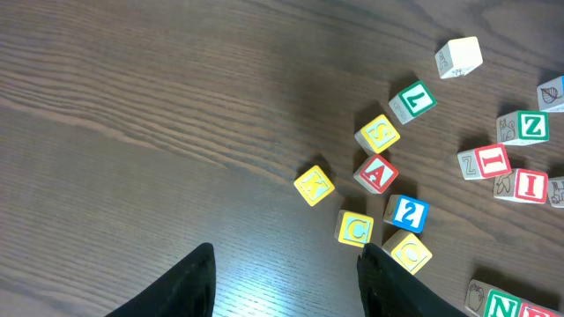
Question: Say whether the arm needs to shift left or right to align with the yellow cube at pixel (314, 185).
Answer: I'm going with right.

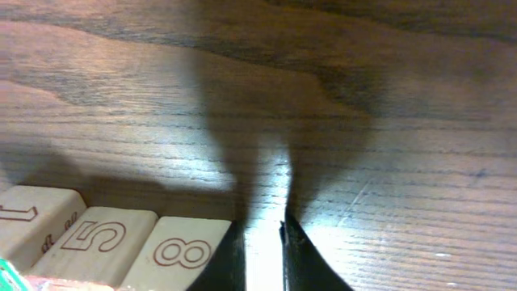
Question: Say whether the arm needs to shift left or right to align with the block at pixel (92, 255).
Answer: I'm going with left.

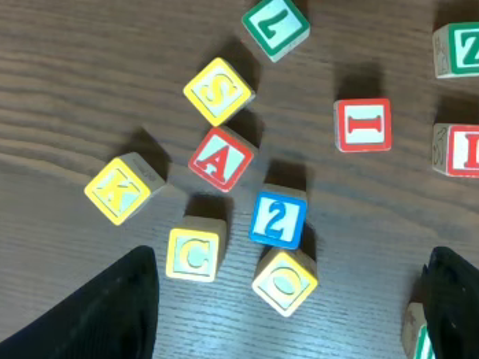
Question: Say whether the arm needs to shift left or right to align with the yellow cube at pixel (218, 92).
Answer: I'm going with left.

